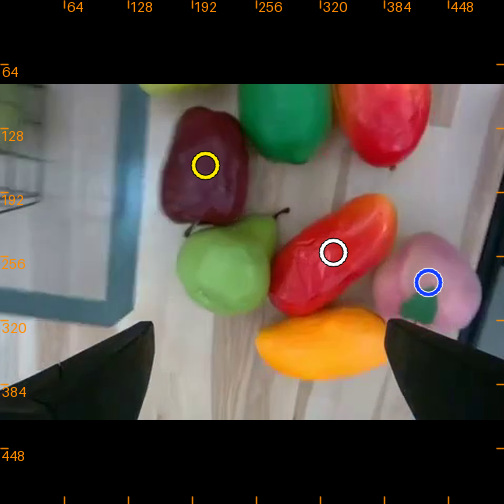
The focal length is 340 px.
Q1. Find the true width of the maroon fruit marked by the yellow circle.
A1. It measures about 5.8 cm.

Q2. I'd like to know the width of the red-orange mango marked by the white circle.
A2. 5.1 cm wide.

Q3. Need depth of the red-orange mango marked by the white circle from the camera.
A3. It's roughly 24.1 cm from the lens.

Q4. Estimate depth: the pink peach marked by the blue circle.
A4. 23.6 cm.

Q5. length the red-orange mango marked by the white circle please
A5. Approximately 11.2 cm.

